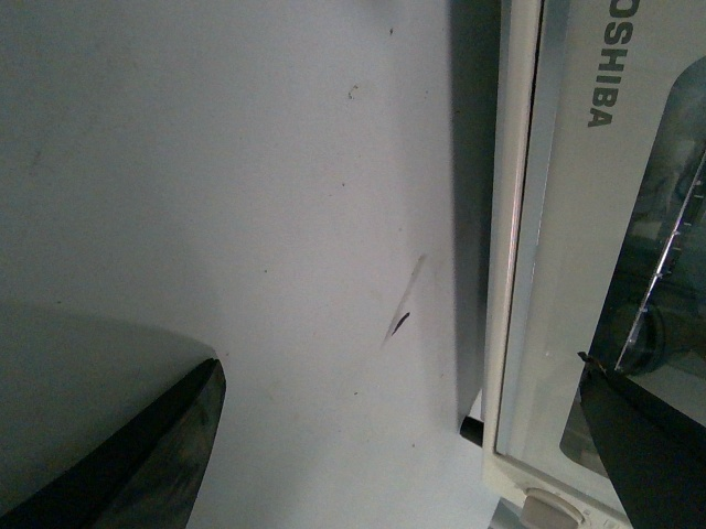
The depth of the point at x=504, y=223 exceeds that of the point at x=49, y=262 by 9.8cm.
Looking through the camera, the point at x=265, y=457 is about 12.3cm away.
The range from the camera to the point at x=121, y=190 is 6.9cm.
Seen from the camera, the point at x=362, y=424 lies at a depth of 17.4cm.
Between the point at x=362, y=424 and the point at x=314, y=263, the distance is 8.6cm.
